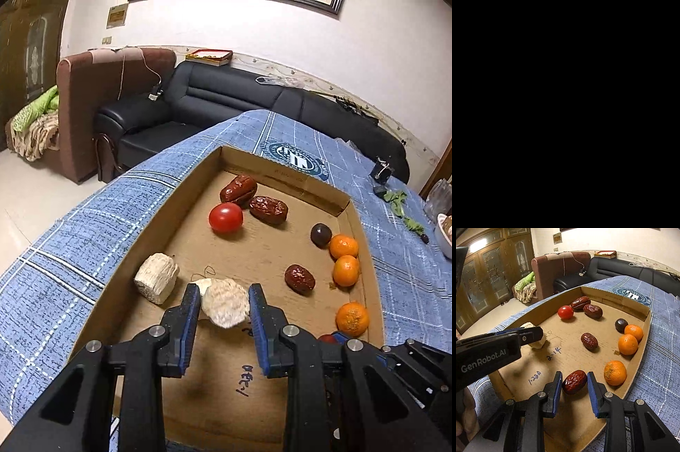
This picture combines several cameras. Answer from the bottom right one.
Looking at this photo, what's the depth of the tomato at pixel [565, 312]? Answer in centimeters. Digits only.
20.8
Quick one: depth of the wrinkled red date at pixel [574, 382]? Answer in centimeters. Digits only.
10.8
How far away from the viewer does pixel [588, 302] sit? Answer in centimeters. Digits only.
23.5
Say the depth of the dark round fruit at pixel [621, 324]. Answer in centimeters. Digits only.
18.0
